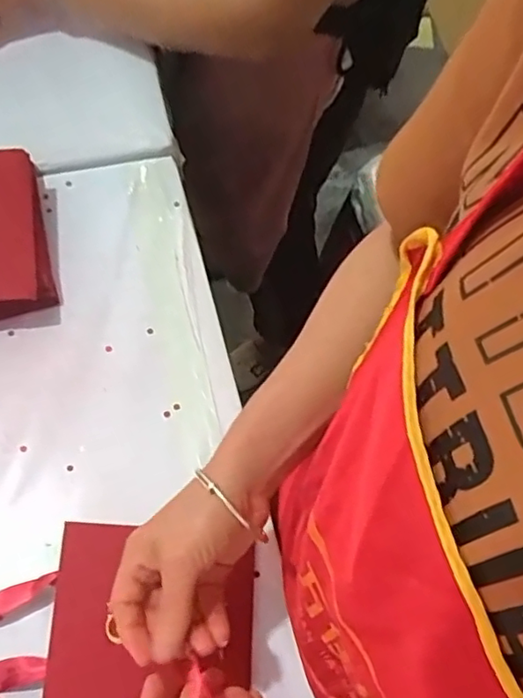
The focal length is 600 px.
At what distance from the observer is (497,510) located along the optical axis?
0.550 feet

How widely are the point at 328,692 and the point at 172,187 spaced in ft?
1.49

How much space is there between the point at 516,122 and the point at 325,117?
0.58 metres

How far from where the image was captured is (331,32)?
682 millimetres

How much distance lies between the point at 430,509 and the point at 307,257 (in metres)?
1.12

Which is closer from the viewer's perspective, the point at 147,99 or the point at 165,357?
the point at 165,357

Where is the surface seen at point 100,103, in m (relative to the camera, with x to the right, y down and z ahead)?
(-0.151, -0.218, 0.622)

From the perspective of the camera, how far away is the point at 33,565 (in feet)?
1.36

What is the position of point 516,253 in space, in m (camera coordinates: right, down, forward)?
(0.072, -0.024, 0.183)

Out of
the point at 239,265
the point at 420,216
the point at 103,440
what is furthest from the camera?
the point at 239,265

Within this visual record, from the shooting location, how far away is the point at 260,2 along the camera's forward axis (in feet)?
1.88

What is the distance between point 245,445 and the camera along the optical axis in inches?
13.45

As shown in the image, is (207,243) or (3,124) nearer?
(3,124)

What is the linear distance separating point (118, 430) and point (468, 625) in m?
0.34

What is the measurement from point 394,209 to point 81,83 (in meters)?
0.41

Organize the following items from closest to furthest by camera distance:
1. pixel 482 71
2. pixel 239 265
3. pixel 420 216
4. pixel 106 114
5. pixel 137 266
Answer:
pixel 482 71 < pixel 420 216 < pixel 137 266 < pixel 106 114 < pixel 239 265

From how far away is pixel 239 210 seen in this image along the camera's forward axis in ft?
2.69

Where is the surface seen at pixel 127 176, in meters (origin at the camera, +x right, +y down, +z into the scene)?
(-0.126, -0.151, 0.603)

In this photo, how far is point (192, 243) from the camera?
1.868 feet

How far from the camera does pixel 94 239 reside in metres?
0.57

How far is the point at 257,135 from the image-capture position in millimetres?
733

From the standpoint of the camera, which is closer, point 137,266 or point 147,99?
point 137,266
